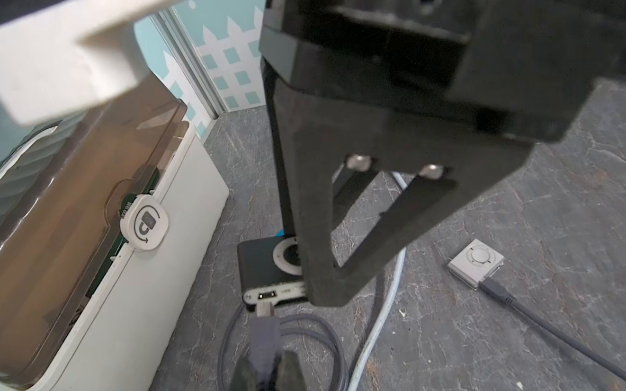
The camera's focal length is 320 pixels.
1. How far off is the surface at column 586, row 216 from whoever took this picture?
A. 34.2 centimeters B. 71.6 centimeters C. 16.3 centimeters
A. 34.2 centimeters
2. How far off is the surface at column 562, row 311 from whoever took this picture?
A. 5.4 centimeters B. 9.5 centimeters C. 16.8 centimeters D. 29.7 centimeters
D. 29.7 centimeters
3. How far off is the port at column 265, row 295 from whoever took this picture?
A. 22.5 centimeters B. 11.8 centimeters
B. 11.8 centimeters
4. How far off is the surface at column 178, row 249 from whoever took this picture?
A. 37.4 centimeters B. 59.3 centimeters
A. 37.4 centimeters
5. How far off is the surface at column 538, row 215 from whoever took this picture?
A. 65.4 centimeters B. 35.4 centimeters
B. 35.4 centimeters
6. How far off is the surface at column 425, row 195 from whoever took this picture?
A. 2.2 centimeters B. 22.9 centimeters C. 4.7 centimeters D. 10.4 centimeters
D. 10.4 centimeters
